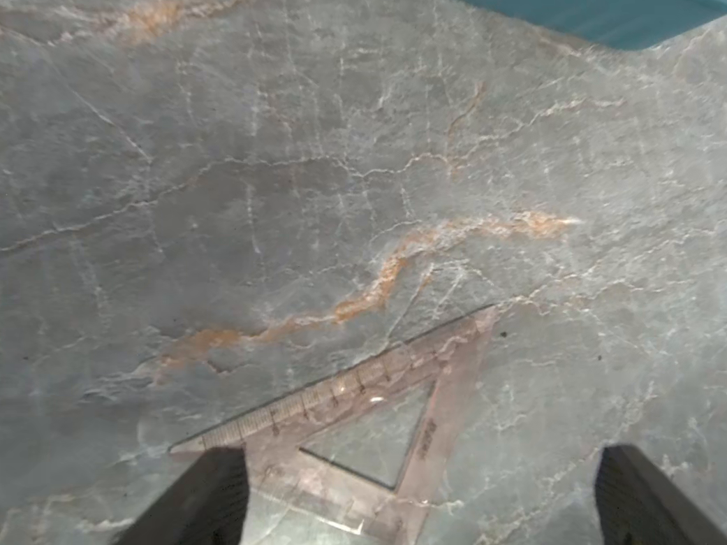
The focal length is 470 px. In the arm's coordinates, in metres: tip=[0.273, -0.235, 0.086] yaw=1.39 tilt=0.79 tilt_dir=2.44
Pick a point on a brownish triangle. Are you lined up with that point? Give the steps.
Brownish triangle: pixel (340, 397)
Going straight down, the gripper lands at: (316, 405)
Gap right in the image ≈ 0.008 m
Gap up in the image ≈ 0.002 m
Image right, in the arm's axes = (cos(yaw), sin(yaw)) = (cos(1.39), sin(1.39)) = (0.180, 0.984)
Image up, in the arm's axes = (-sin(yaw), cos(yaw)) = (-0.984, 0.180)
Move = gap right × image right + gap up × image up = 0.008 × (0.180, 0.984) + 0.002 × (-0.984, 0.180) = (-0.001, 0.008) m
New position = tip + move = (0.273, -0.235) + (-0.001, 0.008) = (0.272, -0.227) m
Distance to move = √((-0.001)² + 0.008²) = 0.008 m
Lined up (within 0.02 m)? 0.008 < 0.02, so yes
